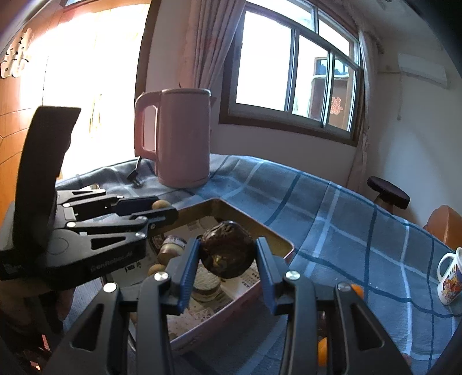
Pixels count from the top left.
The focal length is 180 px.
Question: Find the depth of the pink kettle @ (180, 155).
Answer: 38 cm.

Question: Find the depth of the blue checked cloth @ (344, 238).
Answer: 27 cm.

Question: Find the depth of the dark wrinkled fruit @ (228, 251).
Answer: 11 cm.

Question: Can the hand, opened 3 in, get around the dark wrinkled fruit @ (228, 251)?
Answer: Yep.

